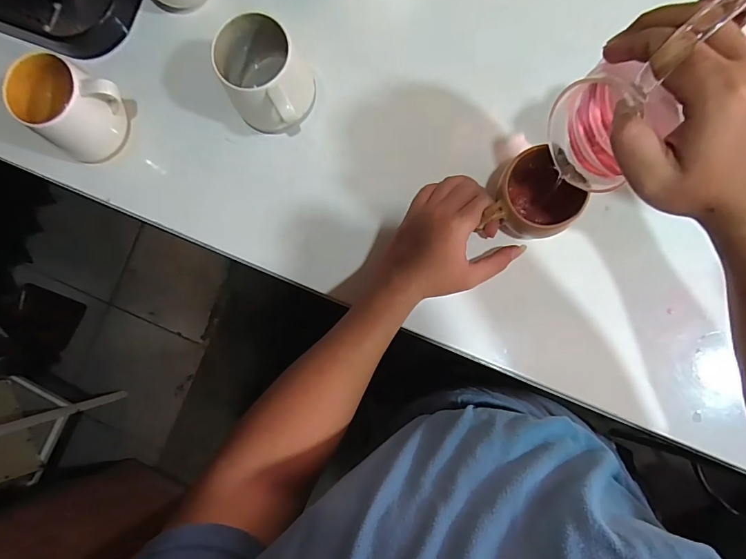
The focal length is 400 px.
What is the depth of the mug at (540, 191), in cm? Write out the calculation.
Edge pixels: (487, 193), (589, 193)
Physical span ≈ 10.3 cm
Span in pixels = 589 - 487 = 102 px
Distance = focal length * physical span / span in pixels = 400 * 10.3 / 102 = 40.4 cm
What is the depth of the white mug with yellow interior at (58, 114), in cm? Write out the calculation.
Edge pixels: (10, 66), (126, 142)
Physical span ≈ 14.9 cm
Span in pixels = sqrt((126 - 10)^2 + (142 - 66)^2) = 139 px
Distance = focal length * physical span / span in pixels = 400 * 14.9 / 139 = 42.9 cm
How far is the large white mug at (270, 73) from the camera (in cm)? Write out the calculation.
Edge pixels: (227, 22), (298, 127)
Physical span ≈ 13.3 cm
Span in pixels = sqrt((298 - 227)^2 + (127 - 22)^2) = 127 px
Distance = focal length * physical span / span in pixels = 400 * 13.3 / 127 = 41.9 cm
